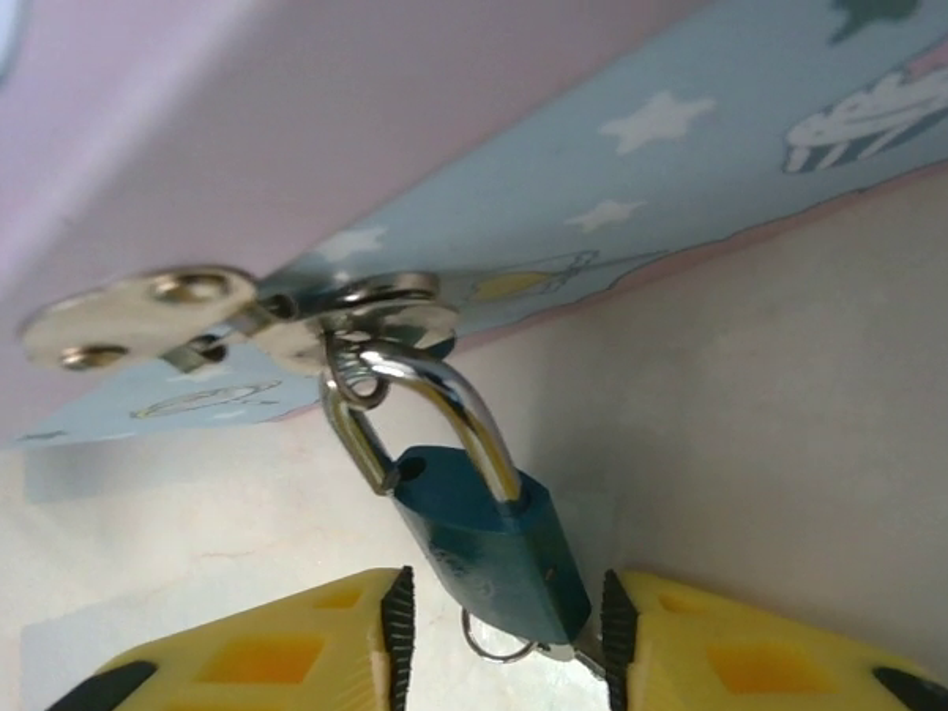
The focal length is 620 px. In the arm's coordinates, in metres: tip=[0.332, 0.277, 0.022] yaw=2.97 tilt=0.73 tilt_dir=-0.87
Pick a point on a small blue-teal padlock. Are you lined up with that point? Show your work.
Small blue-teal padlock: pixel (491, 544)
Where the gripper would land if lowered vertically: (510, 599)
Gap right in the image ≈ 0.008 m, after correcting for the viewing angle (in raw pixels, the point is left of the landing spot)
Gap up in the image ≈ 0.014 m
Image right, in the arm's axes = (cos(yaw), sin(yaw)) = (cos(2.97), sin(2.97)) = (-0.985, 0.171)
Image up, in the arm's axes = (-sin(yaw), cos(yaw)) = (-0.171, -0.985)
Move = gap right × image right + gap up × image up = 0.008 × (-0.985, 0.171) + 0.014 × (-0.171, -0.985) = (-0.010, -0.012) m
Target = tip + move = (0.332, 0.277) + (-0.010, -0.012) = (0.322, 0.265) m
Distance to move = √((-0.010)² + (-0.012)²) = 0.016 m
Lined up (within 0.02 m)? 0.016 < 0.02, so yes
